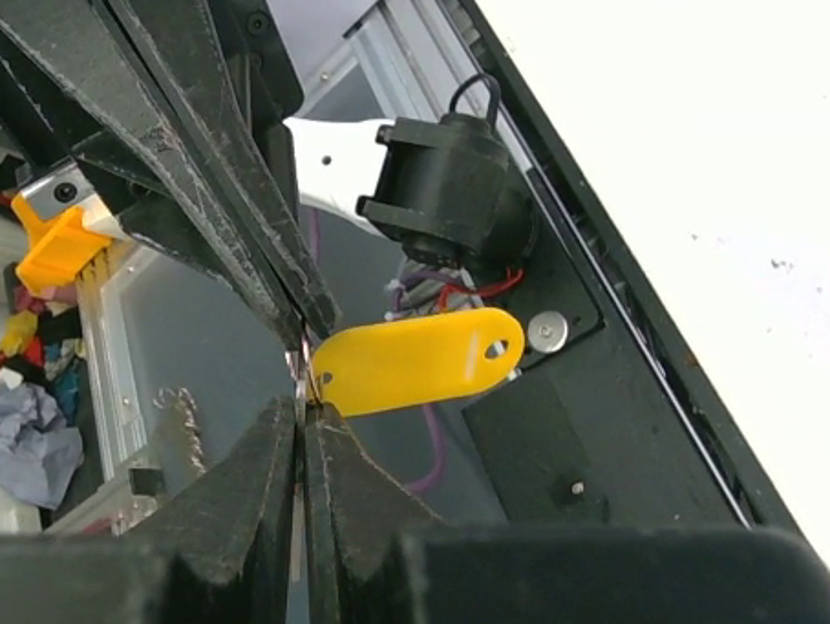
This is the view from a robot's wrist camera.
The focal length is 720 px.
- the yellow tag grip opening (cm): 1.8
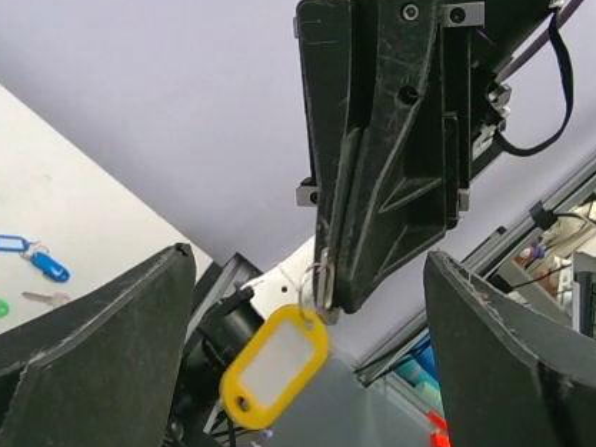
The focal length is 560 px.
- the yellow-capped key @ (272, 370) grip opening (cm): 2.1
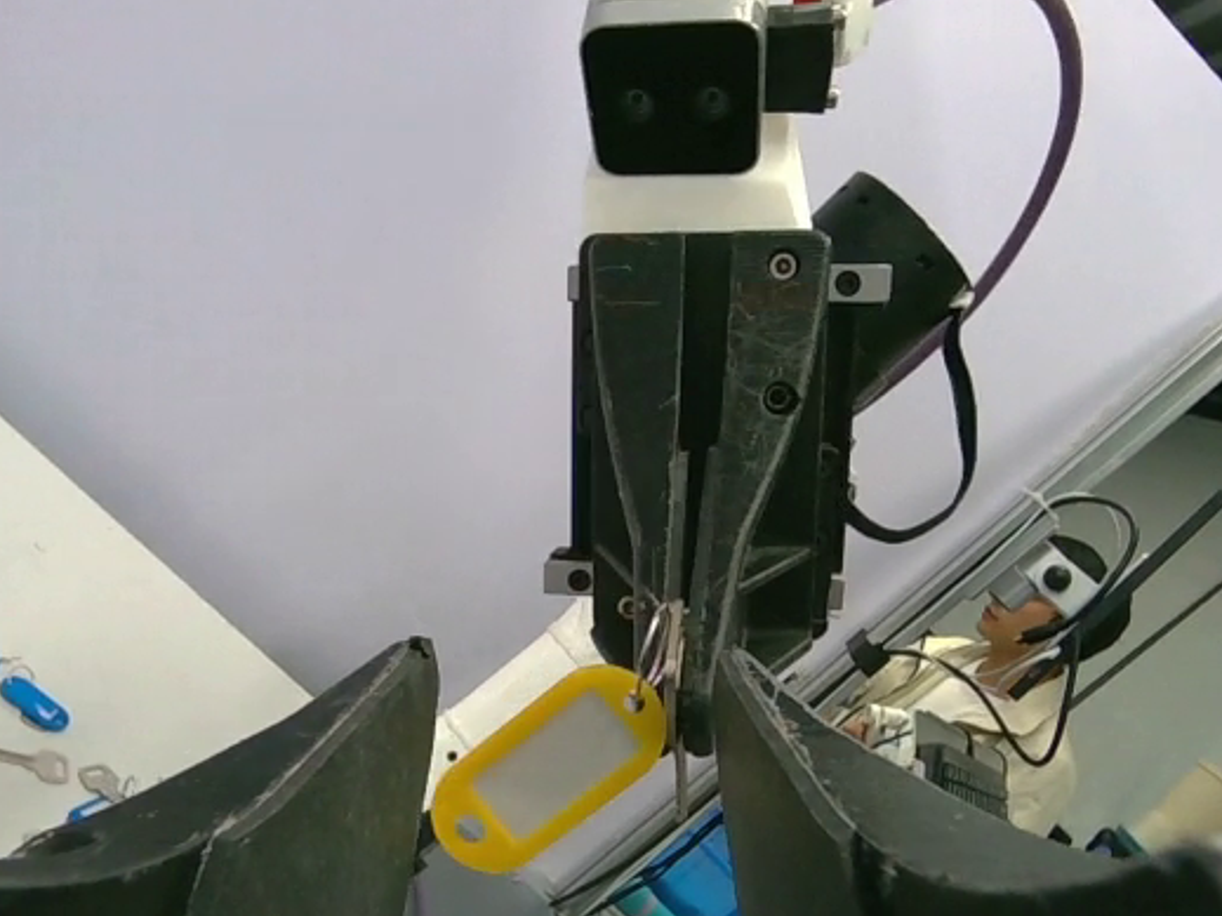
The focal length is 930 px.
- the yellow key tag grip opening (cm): 2.2
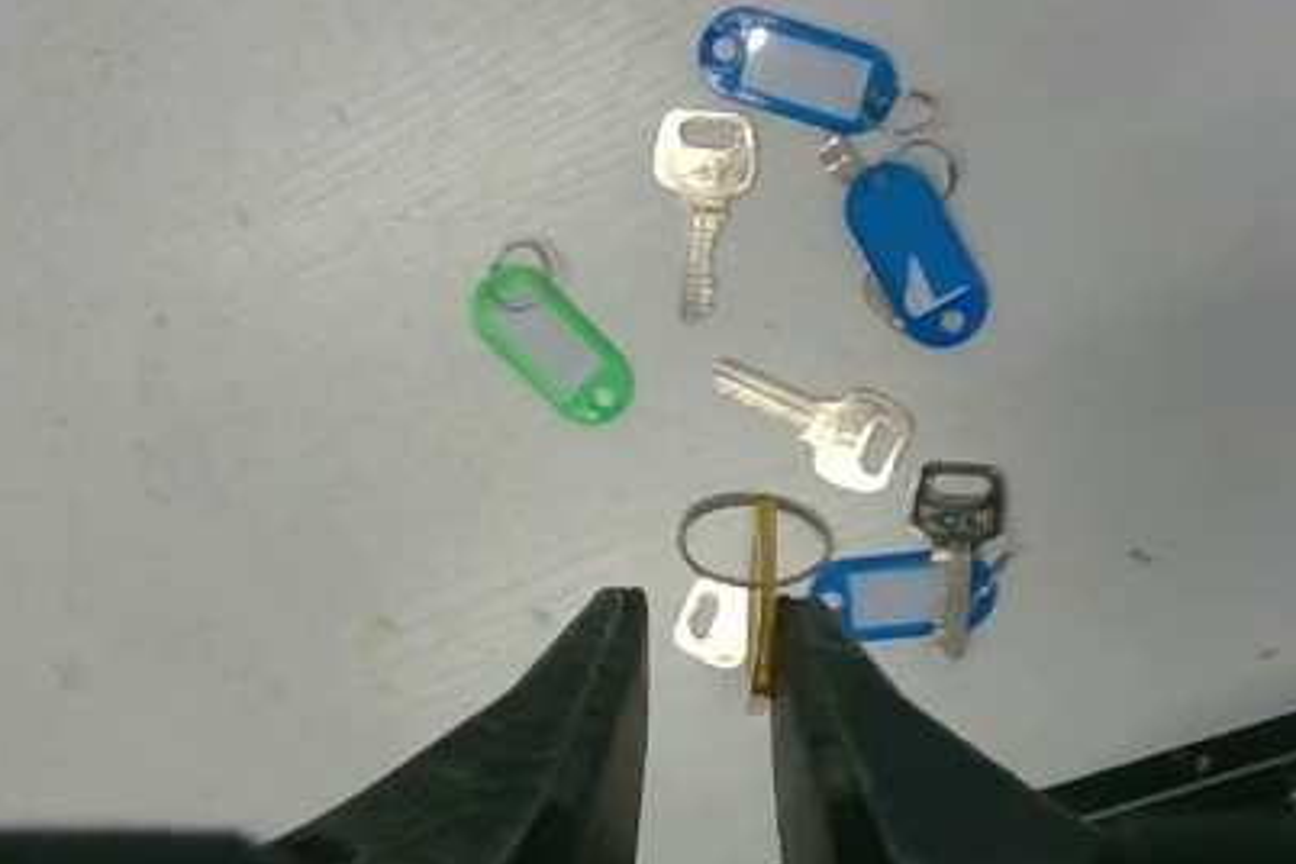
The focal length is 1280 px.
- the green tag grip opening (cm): 2.2
